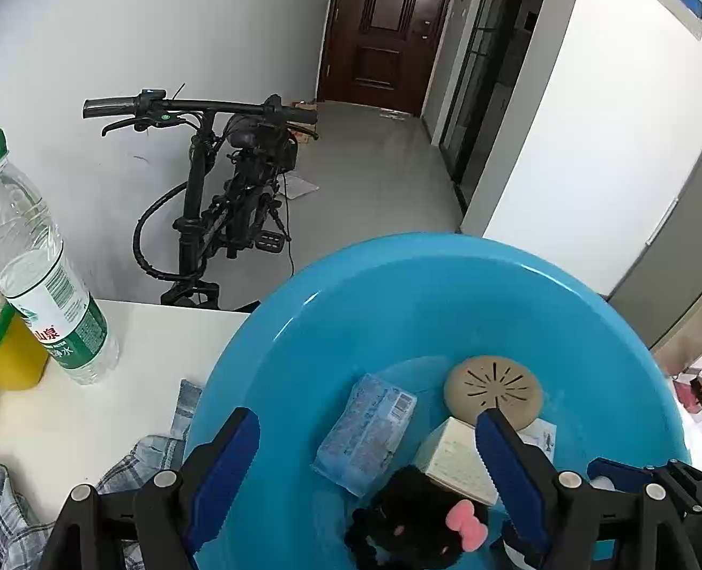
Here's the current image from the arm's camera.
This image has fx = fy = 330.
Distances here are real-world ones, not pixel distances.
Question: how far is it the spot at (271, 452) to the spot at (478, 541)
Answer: 131 mm

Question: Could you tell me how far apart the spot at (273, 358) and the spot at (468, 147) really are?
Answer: 2375 mm

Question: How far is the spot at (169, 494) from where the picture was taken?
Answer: 58 mm

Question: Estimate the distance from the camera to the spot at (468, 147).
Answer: 2118 mm

